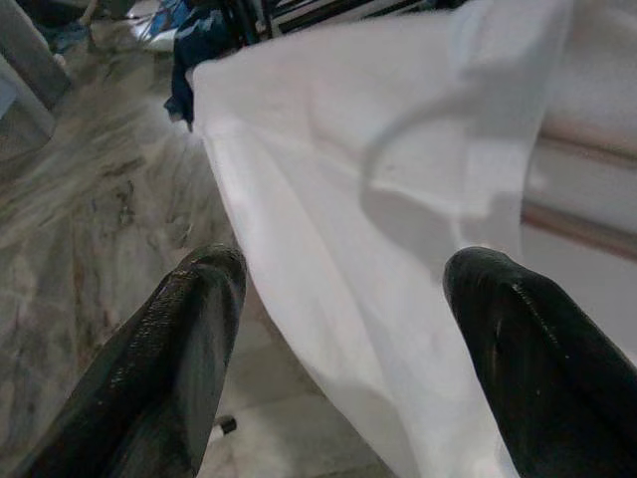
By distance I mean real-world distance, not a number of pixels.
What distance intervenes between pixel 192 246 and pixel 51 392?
0.48m

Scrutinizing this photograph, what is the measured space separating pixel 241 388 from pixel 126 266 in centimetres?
51.8

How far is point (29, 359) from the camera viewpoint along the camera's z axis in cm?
103.1

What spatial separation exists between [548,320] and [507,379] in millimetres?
15

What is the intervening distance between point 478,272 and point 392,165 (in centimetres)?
13.0

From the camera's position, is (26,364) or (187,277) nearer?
(187,277)

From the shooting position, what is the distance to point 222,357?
3.50 inches

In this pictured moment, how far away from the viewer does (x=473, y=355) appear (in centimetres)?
8.7

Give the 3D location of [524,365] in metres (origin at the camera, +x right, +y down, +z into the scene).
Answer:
(0.034, 0.022, 0.068)

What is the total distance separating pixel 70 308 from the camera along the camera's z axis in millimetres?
1097

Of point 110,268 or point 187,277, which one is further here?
point 110,268

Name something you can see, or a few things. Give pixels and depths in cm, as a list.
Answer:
- white cloth (397, 200): 21.7 cm

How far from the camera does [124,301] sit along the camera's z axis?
1064mm

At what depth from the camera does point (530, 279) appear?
0.07 meters

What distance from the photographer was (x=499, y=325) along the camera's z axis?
77 millimetres

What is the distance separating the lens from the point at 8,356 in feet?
3.46

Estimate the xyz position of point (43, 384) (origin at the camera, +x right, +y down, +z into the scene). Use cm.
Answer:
(-67.8, 35.7, 97.9)

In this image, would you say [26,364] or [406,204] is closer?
[406,204]
